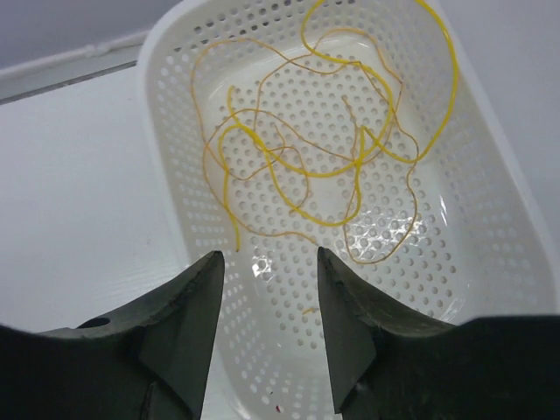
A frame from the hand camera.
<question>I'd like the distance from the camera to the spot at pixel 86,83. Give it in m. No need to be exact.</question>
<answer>0.38 m.</answer>
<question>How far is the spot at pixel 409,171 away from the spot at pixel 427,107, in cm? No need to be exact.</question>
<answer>6 cm.</answer>
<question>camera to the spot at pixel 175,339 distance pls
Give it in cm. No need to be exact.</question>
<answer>8 cm.</answer>
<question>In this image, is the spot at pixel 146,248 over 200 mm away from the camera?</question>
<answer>Yes.</answer>
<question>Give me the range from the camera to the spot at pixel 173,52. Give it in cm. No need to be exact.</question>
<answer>29 cm.</answer>
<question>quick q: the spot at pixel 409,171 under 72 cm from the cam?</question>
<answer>Yes.</answer>
